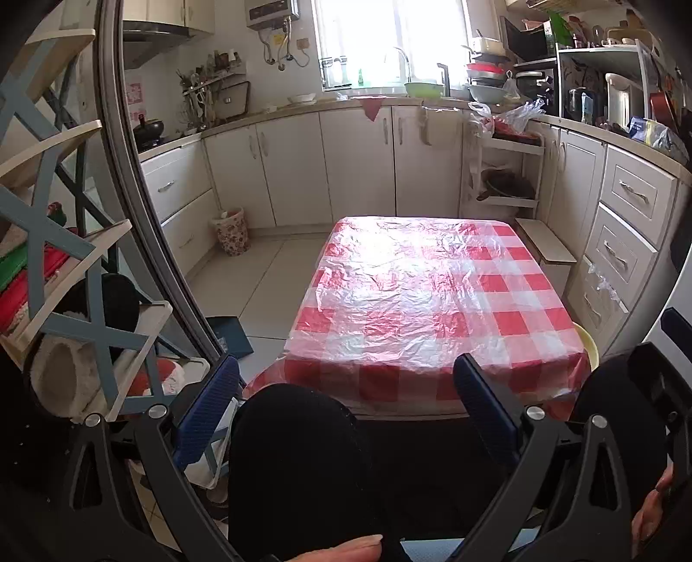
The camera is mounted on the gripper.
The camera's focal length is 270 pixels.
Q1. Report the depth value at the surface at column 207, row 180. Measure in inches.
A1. about 55.7 in

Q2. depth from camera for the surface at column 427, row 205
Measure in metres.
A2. about 1.407 m

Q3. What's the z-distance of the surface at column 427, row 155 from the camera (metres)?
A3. about 1.231 m

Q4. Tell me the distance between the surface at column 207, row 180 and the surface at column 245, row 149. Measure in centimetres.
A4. about 32.3 cm

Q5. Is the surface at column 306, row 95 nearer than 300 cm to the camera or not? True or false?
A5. true

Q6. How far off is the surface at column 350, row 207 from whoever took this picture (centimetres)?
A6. about 149.2 cm

